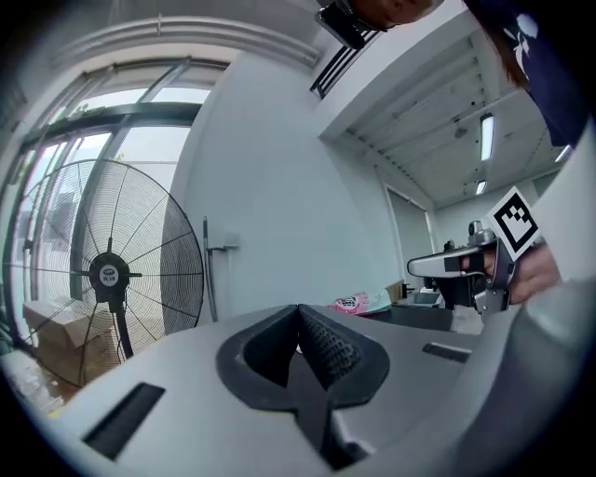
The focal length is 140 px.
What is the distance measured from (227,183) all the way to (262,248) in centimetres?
46.6

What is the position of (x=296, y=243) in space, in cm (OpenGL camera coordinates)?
(-0.2, -6.4, -94.3)

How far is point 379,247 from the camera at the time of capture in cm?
143.5

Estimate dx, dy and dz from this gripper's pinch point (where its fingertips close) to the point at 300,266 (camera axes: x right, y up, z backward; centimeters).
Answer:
(1.5, -16.3, -79.9)

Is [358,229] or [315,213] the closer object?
[315,213]

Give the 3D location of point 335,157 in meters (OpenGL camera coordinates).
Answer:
(0.450, 0.883, -1.477)

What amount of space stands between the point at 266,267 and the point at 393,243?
5.479 feet

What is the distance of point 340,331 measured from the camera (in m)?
0.067

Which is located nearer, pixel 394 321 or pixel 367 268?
pixel 394 321

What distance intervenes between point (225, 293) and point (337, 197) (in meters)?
1.184

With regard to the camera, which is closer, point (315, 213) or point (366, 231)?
point (315, 213)

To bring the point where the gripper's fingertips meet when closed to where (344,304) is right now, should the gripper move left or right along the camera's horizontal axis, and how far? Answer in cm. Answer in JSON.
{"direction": "right", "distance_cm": 18.9}

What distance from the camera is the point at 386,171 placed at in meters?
2.237

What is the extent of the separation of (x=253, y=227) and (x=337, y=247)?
67.7 cm

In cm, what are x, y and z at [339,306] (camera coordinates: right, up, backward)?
(17.5, -30.1, -52.7)

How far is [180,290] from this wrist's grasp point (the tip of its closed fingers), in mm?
757

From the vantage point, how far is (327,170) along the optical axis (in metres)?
1.326

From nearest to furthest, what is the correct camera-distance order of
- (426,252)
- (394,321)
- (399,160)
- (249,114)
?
(394,321) < (249,114) < (399,160) < (426,252)

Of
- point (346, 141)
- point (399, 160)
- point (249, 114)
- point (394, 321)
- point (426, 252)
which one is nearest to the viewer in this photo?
point (394, 321)

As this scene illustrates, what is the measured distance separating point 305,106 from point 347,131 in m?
0.690

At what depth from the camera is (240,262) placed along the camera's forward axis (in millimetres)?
742

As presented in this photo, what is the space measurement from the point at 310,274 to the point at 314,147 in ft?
4.136

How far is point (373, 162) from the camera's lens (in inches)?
78.37

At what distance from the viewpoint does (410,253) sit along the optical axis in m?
1.901

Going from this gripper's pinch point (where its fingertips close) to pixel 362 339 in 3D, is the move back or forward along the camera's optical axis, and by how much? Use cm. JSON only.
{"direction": "back", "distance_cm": 5.4}

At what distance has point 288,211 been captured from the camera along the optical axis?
3.218 ft

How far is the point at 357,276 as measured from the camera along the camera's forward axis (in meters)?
1.148
